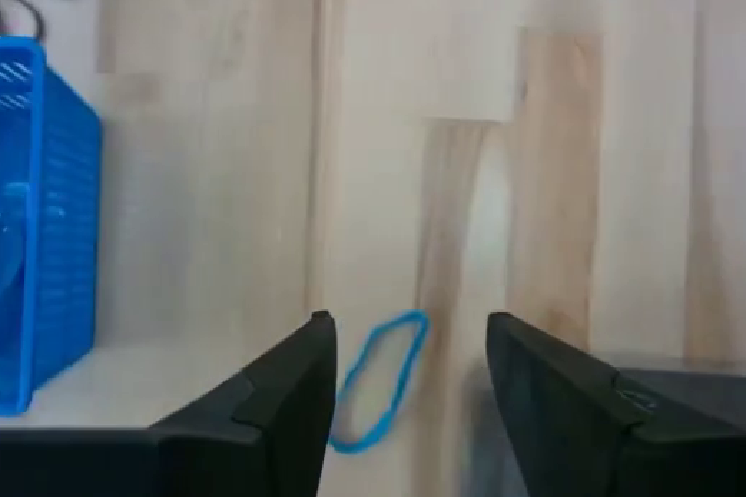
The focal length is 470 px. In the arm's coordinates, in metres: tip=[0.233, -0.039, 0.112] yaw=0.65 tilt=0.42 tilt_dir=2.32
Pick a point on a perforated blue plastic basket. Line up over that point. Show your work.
Perforated blue plastic basket: pixel (3, 125)
Where the gripper would land: (404, 306)
Offset right in the picture ≈ -0.209 m
Offset up in the picture ≈ 0.094 m
Picture right, in the arm's axes = (cos(yaw), sin(yaw)) = (cos(0.65), sin(0.65)) = (0.796, 0.605)
Picture up, in the arm's axes = (-sin(yaw), cos(yaw)) = (-0.605, 0.796)
Move = offset right · picture right + offset up · picture up = -0.209 · (0.796, 0.605) + 0.094 · (-0.605, 0.796) = (-0.223, -0.052) m
New position = tip + move = (0.233, -0.039) + (-0.223, -0.052) = (0.010, -0.091) m
Distance to move = √((-0.223)² + (-0.052)²) = 0.229 m
Lined up to begin with (within 0.02 m)? 0.229 ≥ 0.02, so no
